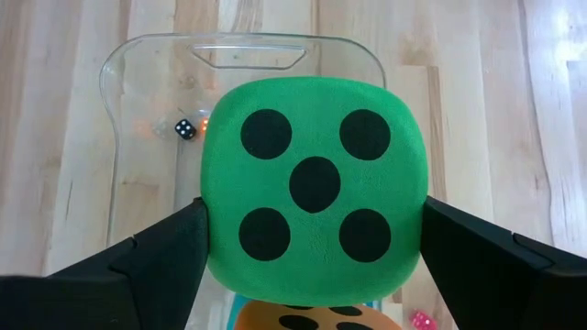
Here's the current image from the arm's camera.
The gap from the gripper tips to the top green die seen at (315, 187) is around 0.016 metres.
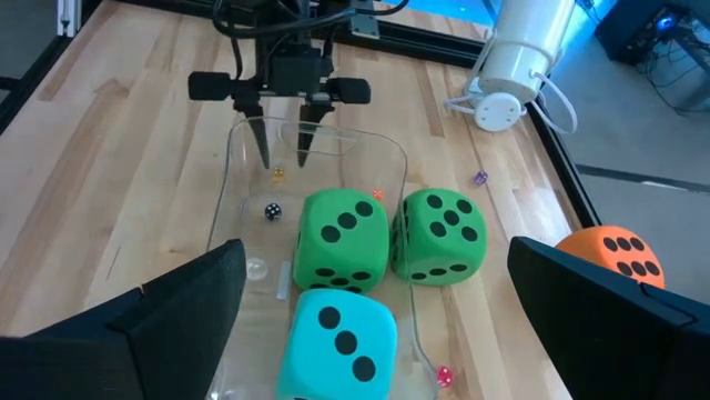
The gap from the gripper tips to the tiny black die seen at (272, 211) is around 0.297 metres.
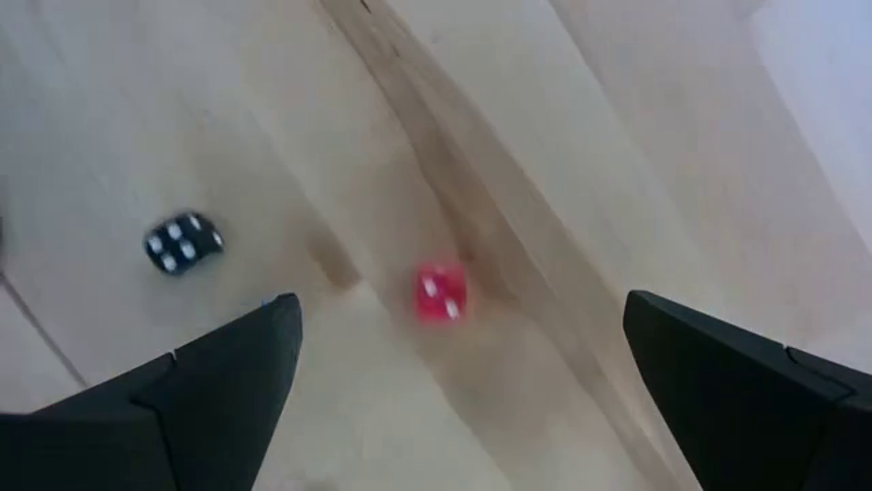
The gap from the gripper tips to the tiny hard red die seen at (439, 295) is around 0.021 metres.
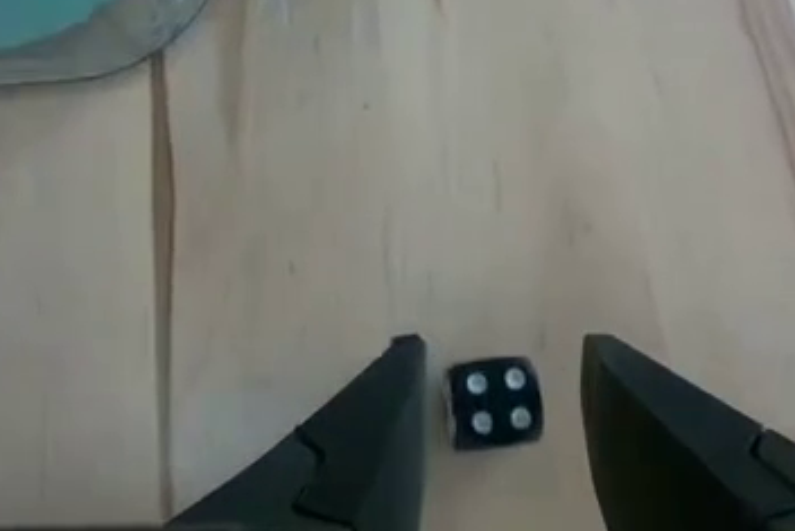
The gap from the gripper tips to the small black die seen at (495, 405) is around 0.006 metres.
